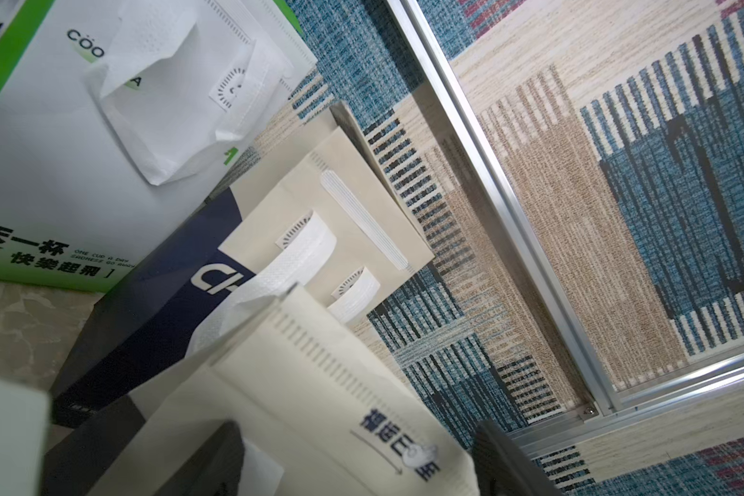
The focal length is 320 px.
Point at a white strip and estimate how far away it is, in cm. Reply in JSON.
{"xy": [341, 195], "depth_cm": 19.1}
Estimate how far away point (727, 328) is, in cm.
47.1
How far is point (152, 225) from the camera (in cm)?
25.8
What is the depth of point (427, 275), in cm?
53.1
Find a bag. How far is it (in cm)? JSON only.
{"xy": [310, 222], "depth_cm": 18.0}
